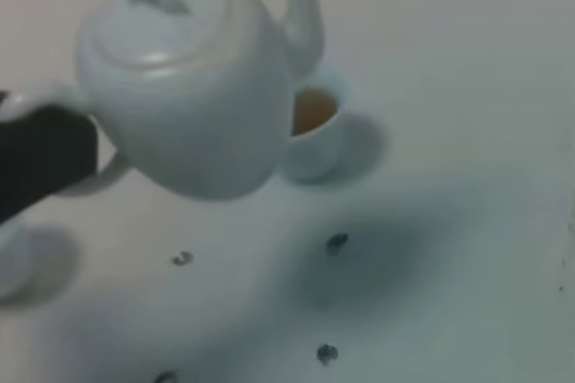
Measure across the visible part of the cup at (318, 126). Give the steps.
Real span: about 5.5 cm
Edge pixels: (308, 181), (329, 71)
Span in pixels = sqrt((329 - 308)^2 + (181 - 71)^2) = 112 px
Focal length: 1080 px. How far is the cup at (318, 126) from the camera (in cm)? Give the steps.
Depth = focal length * real span / span in pixels = 1080 * 5.5 / 112 = 53.0 cm
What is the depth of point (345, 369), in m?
0.47
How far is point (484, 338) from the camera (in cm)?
46.7
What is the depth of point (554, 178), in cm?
52.5
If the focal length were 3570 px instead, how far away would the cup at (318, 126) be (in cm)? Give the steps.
Depth = focal length * real span / span in pixels = 3570 * 5.5 / 112 = 175.3 cm
